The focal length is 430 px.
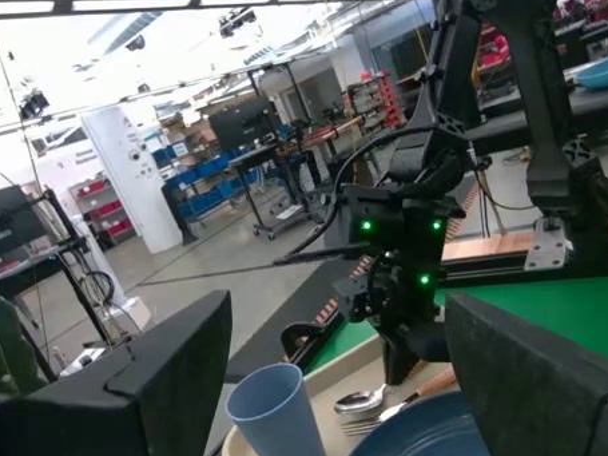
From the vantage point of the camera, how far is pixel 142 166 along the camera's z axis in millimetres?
5075

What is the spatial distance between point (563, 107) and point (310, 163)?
438.3cm

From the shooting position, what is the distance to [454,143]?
1.549 feet

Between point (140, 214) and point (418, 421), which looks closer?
point (418, 421)

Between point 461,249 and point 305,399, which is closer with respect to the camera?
point 305,399

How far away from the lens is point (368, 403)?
1.773 feet

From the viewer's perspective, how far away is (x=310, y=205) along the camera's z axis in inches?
186.88

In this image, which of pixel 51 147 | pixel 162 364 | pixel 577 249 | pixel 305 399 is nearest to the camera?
pixel 162 364

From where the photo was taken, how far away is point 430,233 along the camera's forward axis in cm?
45.8

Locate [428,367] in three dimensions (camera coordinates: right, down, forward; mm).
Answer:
(162, 182, 565)

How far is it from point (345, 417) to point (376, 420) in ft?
0.141

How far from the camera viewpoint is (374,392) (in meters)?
0.556

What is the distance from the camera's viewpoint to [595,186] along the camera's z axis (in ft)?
1.843

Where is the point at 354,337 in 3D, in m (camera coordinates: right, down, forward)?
(0.086, 0.187, 0.736)

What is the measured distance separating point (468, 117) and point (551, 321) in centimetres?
30.1

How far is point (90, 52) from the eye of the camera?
4705 millimetres

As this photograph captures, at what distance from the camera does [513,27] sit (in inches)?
20.07

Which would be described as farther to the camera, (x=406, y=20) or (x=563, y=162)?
(x=406, y=20)

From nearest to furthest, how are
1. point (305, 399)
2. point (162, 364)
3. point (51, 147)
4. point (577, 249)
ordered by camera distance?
point (162, 364), point (305, 399), point (577, 249), point (51, 147)

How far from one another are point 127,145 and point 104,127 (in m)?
0.301

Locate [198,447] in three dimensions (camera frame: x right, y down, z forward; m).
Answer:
(-0.020, 0.042, 0.082)

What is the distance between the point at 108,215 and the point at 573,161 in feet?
17.018

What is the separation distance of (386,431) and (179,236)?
16.978ft
